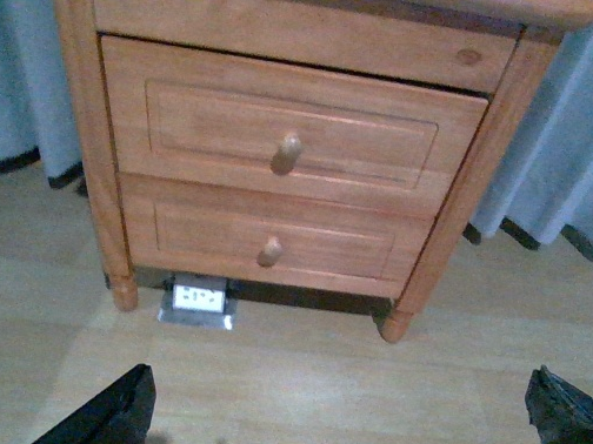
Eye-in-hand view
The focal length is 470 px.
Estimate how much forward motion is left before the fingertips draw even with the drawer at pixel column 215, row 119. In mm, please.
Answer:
The drawer at pixel column 215, row 119 lies ahead of the gripper tips, along the gripper axis, by 398 millimeters.
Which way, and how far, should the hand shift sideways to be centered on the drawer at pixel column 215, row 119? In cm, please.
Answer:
The lateral shift required before the jaws line up with the drawer at pixel column 215, row 119 is 8.7 centimeters to the left.
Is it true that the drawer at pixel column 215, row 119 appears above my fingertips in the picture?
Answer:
Yes.
